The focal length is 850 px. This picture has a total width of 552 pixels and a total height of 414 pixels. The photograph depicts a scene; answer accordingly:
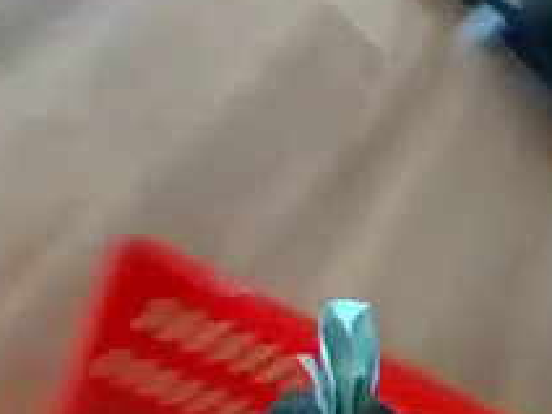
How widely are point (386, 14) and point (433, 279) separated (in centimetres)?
14.7

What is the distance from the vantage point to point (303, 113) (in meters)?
0.345

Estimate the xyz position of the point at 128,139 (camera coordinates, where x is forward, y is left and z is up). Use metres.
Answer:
(0.288, 0.050, 0.022)

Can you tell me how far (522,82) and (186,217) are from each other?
0.817 ft

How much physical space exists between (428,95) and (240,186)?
13.7 centimetres

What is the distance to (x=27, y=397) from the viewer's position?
221 mm

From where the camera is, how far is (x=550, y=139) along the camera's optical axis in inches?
17.53

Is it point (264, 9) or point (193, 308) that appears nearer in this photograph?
point (193, 308)

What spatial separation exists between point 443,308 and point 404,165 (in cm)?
6.7

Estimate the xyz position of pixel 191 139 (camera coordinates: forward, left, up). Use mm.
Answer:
(304, 30, 23)

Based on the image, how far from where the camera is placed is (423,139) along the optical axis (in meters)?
0.382

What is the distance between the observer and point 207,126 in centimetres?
31.1

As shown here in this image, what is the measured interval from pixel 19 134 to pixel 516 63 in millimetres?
297

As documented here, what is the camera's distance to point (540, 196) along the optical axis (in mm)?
412

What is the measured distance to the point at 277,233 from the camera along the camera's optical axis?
0.994 ft

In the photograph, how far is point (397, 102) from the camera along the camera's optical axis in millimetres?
385

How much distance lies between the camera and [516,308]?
1.169ft

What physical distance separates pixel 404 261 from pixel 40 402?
0.162m

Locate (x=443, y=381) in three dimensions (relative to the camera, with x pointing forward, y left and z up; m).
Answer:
(0.310, -0.062, -0.065)
